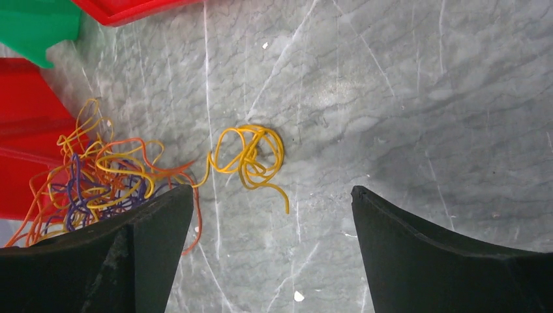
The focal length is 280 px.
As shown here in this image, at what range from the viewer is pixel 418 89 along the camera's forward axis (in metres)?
0.14

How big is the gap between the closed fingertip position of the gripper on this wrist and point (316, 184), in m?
0.04

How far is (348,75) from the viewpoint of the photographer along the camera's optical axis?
0.15 metres

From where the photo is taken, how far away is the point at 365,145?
15.8 cm

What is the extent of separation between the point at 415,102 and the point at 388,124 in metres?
0.02

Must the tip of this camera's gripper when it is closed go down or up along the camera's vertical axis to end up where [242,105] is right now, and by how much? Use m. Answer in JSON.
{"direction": "up", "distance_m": 0.052}

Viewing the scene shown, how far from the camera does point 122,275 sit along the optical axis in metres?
0.08

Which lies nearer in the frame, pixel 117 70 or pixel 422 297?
pixel 422 297

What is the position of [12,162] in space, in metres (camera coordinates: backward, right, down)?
(-0.343, -0.330, 0.009)

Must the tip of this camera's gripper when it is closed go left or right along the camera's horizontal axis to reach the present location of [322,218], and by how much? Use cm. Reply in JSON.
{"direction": "right", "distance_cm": 3.2}

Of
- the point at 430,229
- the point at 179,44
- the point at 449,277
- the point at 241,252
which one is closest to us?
the point at 449,277

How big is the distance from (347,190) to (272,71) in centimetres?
8.6

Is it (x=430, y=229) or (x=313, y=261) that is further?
(x=313, y=261)

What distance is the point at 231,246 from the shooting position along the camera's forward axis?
24.0 cm

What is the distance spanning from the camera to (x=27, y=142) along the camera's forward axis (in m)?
0.27

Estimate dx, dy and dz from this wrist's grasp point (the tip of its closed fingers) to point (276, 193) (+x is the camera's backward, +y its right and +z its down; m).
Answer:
(-0.050, 0.002, 0.008)

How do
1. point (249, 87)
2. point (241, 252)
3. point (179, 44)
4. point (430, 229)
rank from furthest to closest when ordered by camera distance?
1. point (241, 252)
2. point (179, 44)
3. point (249, 87)
4. point (430, 229)

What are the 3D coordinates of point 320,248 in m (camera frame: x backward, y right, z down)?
(-0.193, 0.027, 0.064)

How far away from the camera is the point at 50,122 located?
0.29 metres

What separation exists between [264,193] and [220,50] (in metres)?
0.10

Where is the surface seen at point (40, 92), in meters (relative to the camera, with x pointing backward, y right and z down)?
(-0.315, -0.271, -0.070)

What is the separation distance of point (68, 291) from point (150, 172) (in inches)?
8.33

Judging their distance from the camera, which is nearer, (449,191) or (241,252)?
(449,191)

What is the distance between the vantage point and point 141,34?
22.5 centimetres

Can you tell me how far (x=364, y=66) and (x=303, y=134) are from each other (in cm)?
5.3

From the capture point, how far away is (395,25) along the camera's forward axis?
0.442 feet

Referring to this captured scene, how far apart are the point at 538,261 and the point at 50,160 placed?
0.34 m
